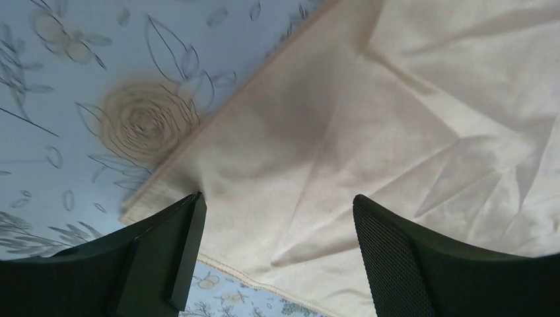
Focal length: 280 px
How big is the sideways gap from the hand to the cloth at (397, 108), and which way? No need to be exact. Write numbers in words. seven centimetres to the right
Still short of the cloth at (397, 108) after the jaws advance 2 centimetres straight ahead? yes
